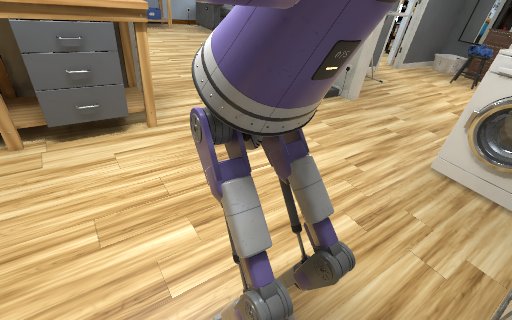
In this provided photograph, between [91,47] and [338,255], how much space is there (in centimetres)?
167.5

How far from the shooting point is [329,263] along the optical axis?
62.0 centimetres

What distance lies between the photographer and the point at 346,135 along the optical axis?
2.28 m

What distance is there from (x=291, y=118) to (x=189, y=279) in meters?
0.86

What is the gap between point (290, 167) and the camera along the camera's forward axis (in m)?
0.64

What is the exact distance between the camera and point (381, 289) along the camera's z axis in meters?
1.11

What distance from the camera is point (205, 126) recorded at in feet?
1.80

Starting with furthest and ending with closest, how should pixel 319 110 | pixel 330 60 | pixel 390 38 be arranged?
1. pixel 390 38
2. pixel 319 110
3. pixel 330 60

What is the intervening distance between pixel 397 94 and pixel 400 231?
261.2 centimetres

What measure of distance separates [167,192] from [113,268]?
47.7 centimetres

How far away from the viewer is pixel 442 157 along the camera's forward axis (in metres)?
1.88

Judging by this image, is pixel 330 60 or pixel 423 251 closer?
pixel 330 60

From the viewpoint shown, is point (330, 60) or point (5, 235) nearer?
point (330, 60)

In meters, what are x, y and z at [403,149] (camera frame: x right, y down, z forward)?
(1.225, -0.087, 2.185)

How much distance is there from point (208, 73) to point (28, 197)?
1394mm

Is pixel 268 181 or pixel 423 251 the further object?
pixel 268 181

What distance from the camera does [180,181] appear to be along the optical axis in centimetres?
153.8

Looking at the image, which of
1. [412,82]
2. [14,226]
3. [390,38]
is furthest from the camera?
[390,38]

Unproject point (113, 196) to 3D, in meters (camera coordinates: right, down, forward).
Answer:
(-0.748, 0.191, 1.380)

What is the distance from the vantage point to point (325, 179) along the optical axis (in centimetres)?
171.6

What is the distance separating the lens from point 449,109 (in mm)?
3173

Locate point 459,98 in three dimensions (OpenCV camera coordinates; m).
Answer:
(2.792, -0.844, 3.609)

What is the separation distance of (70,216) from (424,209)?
191.8 cm
